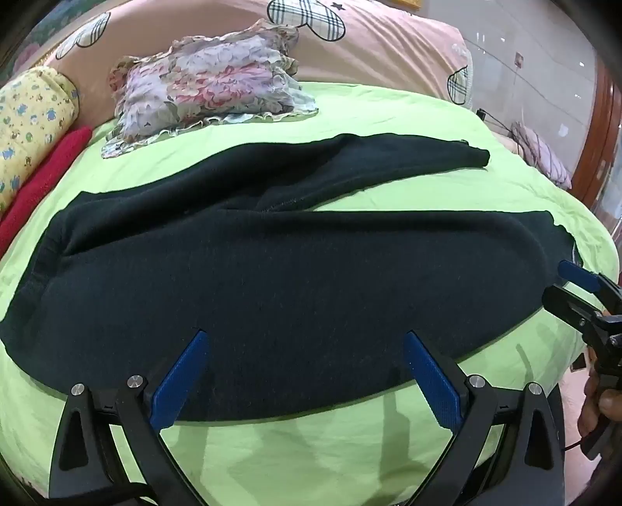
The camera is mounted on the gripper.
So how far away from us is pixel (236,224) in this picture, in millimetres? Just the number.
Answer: 194
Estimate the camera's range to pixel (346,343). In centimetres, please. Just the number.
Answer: 13.7
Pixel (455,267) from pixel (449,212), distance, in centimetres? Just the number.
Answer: 6.1
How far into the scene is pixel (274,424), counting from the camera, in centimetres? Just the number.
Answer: 11.1
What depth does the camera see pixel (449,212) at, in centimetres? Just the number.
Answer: 19.6
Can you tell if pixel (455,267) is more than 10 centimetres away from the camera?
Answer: yes
